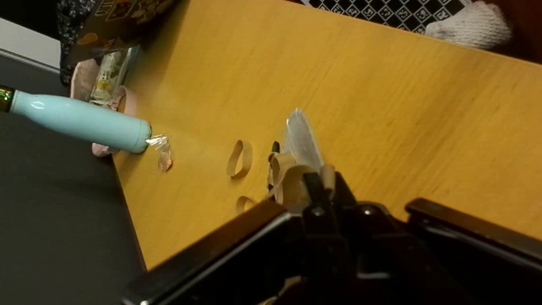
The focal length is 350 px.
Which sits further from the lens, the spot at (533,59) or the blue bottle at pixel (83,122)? I'd go with the blue bottle at pixel (83,122).
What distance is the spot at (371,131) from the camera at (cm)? I'd estimate 30.9 cm.
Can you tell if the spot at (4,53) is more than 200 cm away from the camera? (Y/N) N
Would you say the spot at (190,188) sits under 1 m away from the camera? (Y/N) Y
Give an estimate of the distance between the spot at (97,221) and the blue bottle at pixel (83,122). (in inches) Around 7.4 in.
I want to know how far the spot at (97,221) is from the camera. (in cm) About 66.0 cm.
